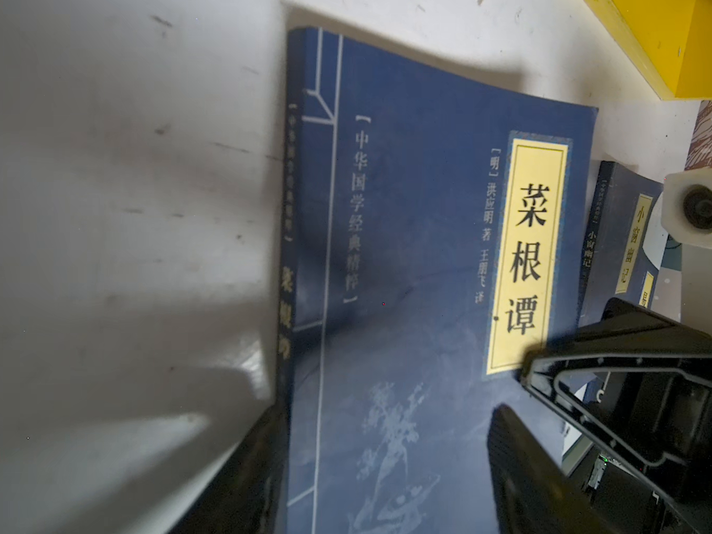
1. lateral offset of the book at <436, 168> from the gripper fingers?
1.7 centimeters right
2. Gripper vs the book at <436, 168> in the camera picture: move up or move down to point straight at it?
Up
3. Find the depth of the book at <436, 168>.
11.1 centimeters
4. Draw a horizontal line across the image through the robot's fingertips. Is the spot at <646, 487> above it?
No
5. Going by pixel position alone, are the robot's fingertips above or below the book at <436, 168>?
Below
